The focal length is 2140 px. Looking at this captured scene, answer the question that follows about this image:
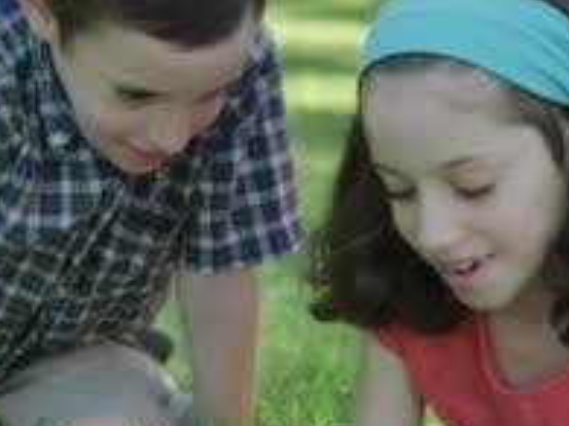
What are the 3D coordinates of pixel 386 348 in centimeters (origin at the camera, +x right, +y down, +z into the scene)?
(14, 18, 287)

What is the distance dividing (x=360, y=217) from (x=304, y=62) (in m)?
7.78

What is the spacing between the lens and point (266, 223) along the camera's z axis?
329cm

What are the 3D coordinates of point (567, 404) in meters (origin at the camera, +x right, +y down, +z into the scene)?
(0.37, 0.25, 2.79)

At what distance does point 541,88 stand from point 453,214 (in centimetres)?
18

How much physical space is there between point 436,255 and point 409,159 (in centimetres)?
12

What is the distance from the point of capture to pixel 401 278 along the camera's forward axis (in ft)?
9.14

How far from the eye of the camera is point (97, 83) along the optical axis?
2828mm

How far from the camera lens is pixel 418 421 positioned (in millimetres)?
2906

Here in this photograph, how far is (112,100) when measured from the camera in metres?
2.83

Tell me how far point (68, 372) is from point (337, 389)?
53 centimetres

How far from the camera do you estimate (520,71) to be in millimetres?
2453

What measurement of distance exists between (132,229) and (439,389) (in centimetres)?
63

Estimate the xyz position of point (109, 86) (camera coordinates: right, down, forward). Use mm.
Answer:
(-229, -166, 2813)

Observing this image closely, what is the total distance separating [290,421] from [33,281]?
532 mm

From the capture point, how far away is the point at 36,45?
3.02m

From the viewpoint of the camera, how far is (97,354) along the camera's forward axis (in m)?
3.53

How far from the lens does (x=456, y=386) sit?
2.86m
